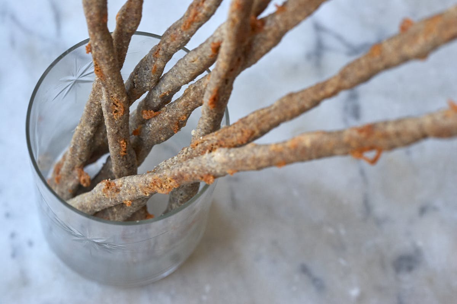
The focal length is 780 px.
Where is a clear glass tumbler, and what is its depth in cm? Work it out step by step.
Pixel: (91, 232)
Opposite edges: (57, 59), (146, 283)
Span in pixels = √((146 - 57)² + (283 - 59)²) = 241 px
Physical span ≈ 10.0 cm
Distance from the camera = focal length · physical span / span in pixels = 780 · 10.0 / 241 = 32.4 cm
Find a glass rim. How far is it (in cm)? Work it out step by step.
Pixel: (45, 180)
Opposite edges: (42, 75), (155, 221)
Span in pixels = √((155 - 42)² + (221 - 75)²) = 185 px
Physical span ≈ 6.9 cm
Distance from the camera = focal length · physical span / span in pixels = 780 · 6.9 / 185 = 29.1 cm
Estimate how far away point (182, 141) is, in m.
0.348
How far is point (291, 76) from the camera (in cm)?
38.4
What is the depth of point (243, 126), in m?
0.252
